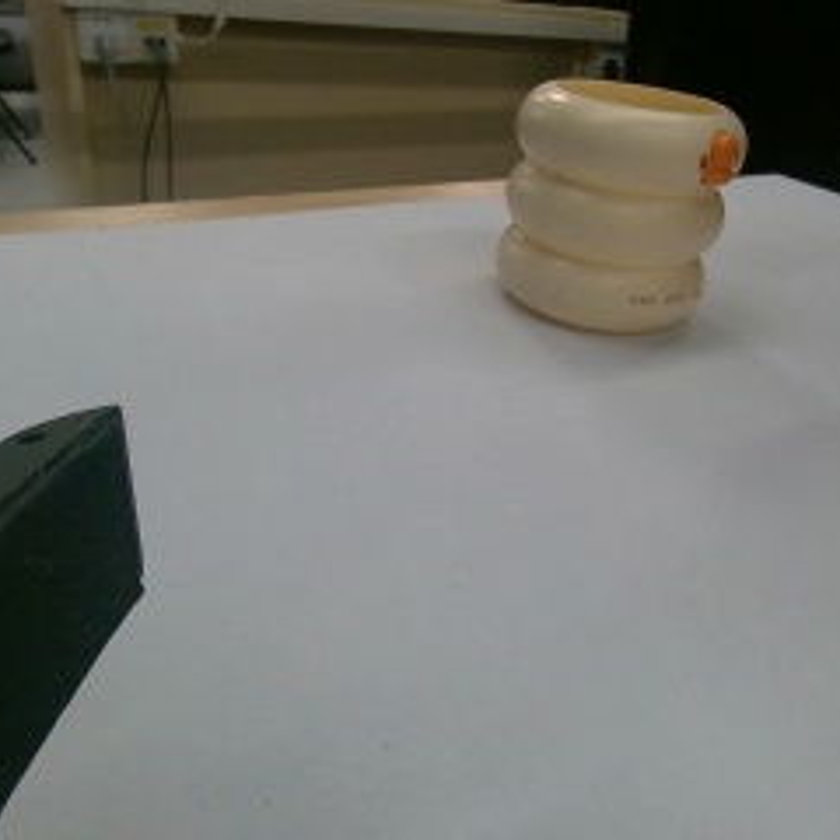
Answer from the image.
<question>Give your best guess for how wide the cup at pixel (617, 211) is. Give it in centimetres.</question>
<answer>about 9.5 cm</answer>
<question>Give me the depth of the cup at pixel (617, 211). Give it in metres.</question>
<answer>about 0.325 m</answer>
